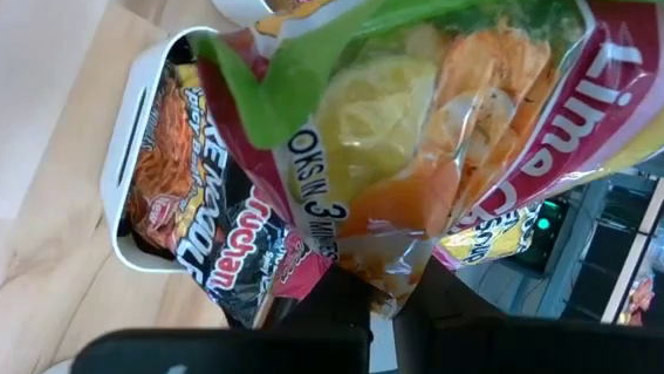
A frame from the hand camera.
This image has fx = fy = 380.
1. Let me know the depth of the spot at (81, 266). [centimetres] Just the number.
26.6
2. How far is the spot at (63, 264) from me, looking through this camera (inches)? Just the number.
10.2
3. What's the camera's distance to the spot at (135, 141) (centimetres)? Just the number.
19.9
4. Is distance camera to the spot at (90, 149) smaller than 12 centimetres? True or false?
False.
